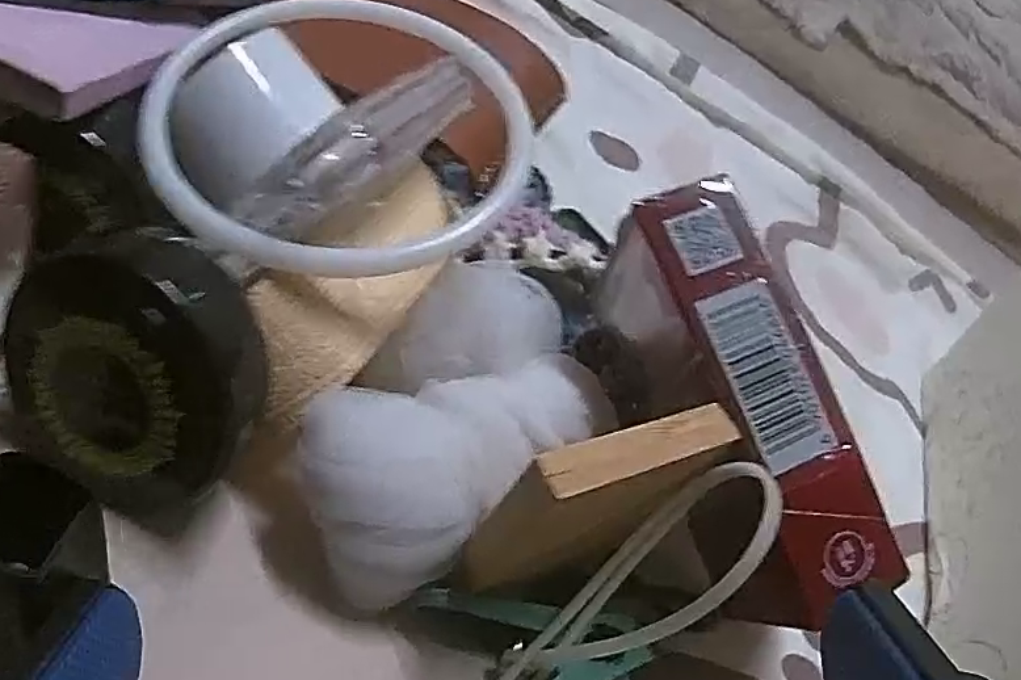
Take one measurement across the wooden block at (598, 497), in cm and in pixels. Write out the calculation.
True span ≈ 4.9 cm
Edge pixels: (471, 539), (735, 454)
Apparent span = √((735 − 471)² + (539 − 454)²) = 277 px
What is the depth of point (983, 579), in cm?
19.8
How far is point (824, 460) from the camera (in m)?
0.137
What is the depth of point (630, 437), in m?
0.128
